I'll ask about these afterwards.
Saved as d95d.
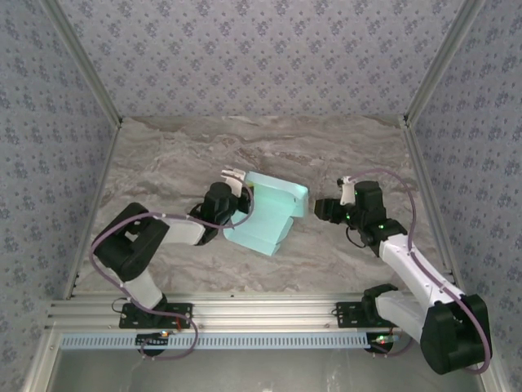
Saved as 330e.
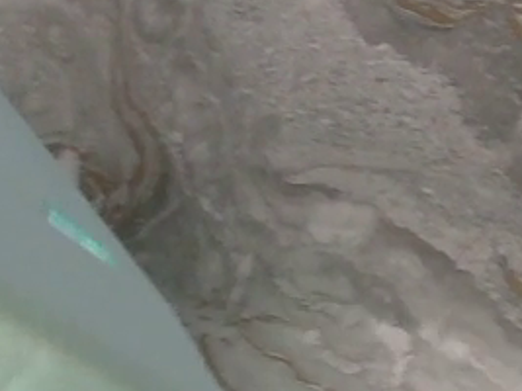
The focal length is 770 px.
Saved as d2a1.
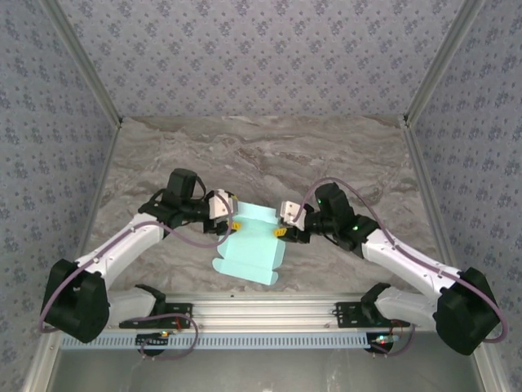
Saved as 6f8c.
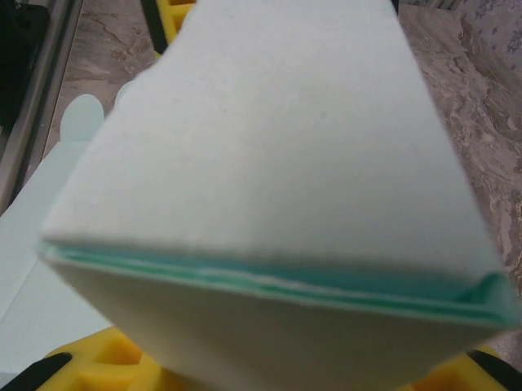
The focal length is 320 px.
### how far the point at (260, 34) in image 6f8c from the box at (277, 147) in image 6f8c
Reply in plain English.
Best guess: 1.1 in.

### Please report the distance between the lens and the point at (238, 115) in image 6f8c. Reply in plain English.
Around 1.9 in.

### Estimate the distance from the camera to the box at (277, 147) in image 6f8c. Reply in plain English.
Somewhere near 1.8 in.

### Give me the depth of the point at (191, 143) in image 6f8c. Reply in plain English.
I'd say 1.9 in.

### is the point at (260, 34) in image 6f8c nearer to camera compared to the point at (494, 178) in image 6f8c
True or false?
true

